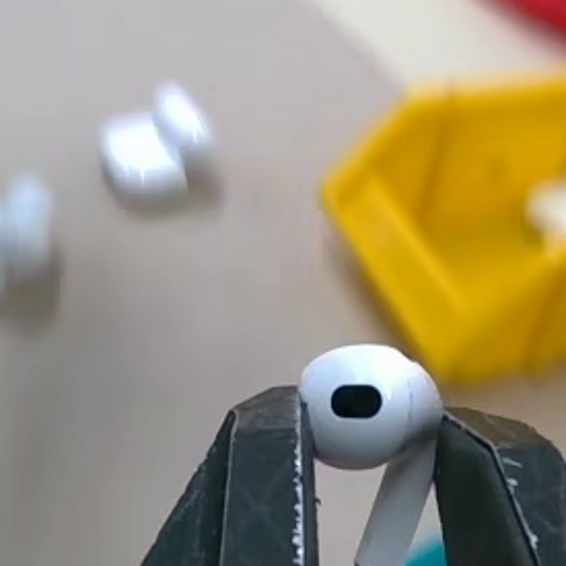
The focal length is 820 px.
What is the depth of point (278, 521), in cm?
6.7
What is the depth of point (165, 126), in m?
0.40
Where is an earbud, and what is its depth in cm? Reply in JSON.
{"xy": [371, 400], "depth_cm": 9.8}
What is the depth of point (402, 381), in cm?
9.8
